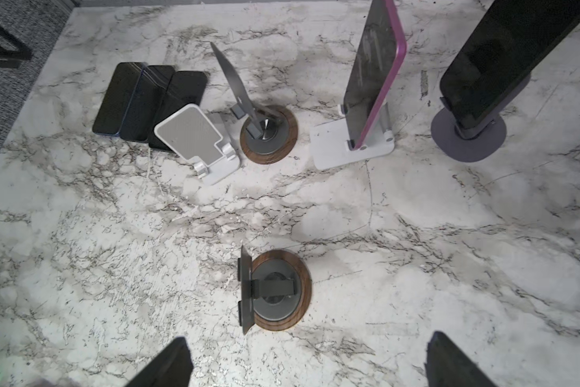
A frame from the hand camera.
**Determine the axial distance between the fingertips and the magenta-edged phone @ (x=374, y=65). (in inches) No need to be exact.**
8 in

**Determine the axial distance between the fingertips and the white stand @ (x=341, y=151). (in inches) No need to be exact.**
12 in

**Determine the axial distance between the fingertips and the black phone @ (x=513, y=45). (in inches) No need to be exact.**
8 in

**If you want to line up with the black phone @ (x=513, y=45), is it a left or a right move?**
right

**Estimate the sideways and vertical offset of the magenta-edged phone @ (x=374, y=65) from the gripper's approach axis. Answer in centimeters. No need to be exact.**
right: 7 cm, then up: 8 cm

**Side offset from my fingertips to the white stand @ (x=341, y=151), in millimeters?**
right: 63 mm

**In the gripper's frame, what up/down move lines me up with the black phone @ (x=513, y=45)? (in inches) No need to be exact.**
up: 4 in

